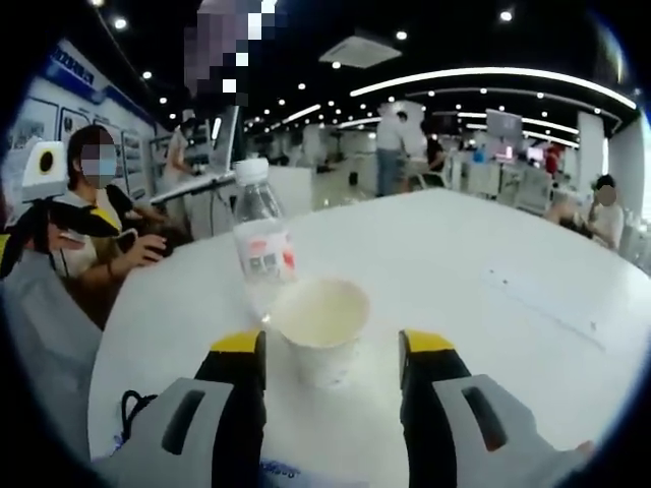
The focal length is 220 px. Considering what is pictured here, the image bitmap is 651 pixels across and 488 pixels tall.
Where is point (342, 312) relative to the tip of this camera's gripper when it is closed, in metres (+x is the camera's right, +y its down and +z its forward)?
(-0.003, -0.005, 0.017)

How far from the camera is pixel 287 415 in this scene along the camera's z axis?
0.421 feet

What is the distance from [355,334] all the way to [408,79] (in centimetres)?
504.6

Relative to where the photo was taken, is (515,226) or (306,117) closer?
(515,226)

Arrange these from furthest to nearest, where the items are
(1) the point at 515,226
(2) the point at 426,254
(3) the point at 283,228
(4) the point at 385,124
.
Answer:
(4) the point at 385,124 → (1) the point at 515,226 → (2) the point at 426,254 → (3) the point at 283,228

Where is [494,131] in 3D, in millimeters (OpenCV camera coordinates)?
(2229, -1468, 1997)

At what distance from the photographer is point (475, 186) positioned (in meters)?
3.19

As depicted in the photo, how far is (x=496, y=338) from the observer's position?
16.8cm

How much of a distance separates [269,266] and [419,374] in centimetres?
16.1

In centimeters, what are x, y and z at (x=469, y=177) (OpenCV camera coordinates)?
(270.6, -121.9, 342.7)

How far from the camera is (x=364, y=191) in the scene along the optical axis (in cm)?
445.6

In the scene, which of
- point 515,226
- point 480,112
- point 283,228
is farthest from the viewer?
point 480,112

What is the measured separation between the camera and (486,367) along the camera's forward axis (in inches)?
5.51

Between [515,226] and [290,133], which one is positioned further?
[290,133]

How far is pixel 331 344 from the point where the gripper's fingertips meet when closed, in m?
0.01

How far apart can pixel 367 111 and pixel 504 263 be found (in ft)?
17.66

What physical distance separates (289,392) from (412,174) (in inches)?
117.57

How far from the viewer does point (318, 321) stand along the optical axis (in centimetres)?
13.9

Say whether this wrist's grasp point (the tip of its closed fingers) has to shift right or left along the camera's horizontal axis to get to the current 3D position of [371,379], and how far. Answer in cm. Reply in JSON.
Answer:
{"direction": "right", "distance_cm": 2.6}

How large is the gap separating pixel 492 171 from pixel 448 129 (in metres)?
1.01

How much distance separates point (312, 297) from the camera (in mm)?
163

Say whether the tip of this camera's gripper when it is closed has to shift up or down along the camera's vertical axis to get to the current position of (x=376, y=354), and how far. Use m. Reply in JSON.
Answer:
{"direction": "down", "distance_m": 0.055}

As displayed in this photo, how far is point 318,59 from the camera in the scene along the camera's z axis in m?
2.50

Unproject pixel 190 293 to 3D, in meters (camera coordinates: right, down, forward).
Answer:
(-0.219, 0.084, 0.282)

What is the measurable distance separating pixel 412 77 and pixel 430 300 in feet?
15.92

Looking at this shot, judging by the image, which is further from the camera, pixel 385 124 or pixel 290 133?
pixel 290 133

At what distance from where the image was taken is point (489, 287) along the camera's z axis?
25.1 centimetres
